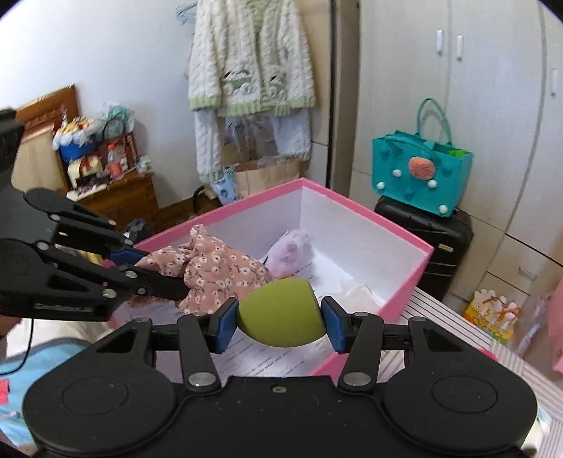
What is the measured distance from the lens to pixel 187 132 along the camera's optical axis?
57.65 inches

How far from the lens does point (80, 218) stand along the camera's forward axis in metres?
0.16

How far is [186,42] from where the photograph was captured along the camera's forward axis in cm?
111.6

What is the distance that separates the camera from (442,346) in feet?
0.23

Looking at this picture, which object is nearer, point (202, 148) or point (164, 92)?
point (202, 148)

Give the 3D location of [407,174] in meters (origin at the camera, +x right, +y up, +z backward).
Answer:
(0.402, 0.217, -0.726)

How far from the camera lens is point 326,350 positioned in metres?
0.27

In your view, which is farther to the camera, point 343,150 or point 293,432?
point 343,150

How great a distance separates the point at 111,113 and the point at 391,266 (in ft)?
4.69

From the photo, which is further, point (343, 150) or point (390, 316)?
point (343, 150)

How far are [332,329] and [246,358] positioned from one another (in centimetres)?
18.1

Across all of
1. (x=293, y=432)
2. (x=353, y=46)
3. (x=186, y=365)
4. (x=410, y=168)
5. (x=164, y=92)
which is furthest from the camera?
(x=164, y=92)

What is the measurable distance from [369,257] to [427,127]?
0.74 meters

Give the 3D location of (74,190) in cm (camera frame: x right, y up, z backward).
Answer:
(-99.8, 26.6, -97.4)

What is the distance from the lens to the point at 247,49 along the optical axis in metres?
0.82

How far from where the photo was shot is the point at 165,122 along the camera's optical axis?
1338 mm

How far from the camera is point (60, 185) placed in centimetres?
96.5

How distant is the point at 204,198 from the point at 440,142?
1443mm

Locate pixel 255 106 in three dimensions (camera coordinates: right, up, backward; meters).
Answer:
(-0.092, 0.557, -0.957)

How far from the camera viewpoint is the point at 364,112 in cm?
89.8

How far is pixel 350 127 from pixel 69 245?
117.5 centimetres

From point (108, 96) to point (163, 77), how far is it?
1.099 feet

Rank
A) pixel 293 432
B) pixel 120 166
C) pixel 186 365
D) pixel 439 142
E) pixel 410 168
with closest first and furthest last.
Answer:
pixel 293 432 < pixel 186 365 < pixel 410 168 < pixel 439 142 < pixel 120 166
